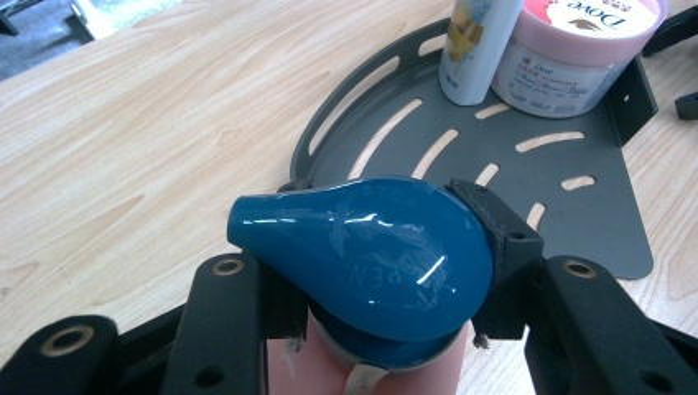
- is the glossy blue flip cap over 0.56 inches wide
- Yes.
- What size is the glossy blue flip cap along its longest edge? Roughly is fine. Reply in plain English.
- Around 2 inches, longest side.
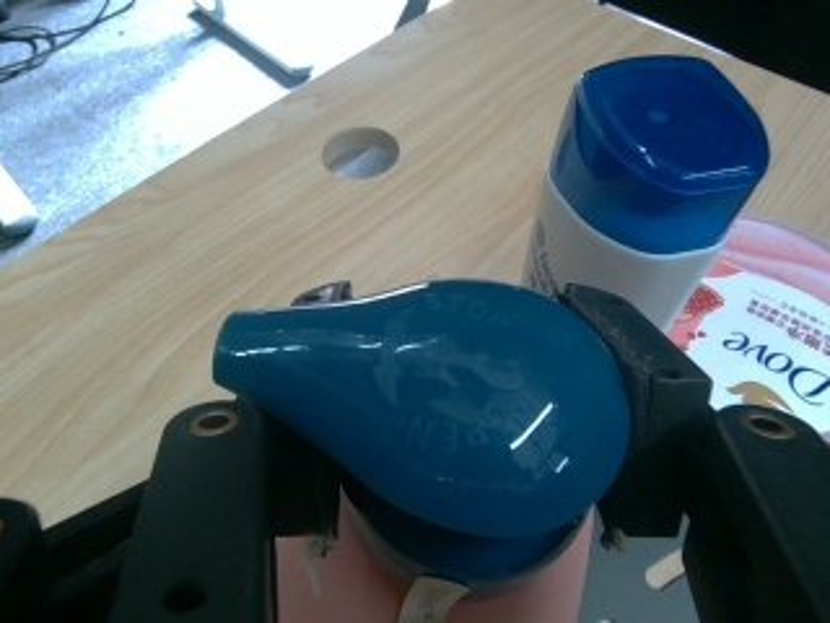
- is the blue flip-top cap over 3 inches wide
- No.
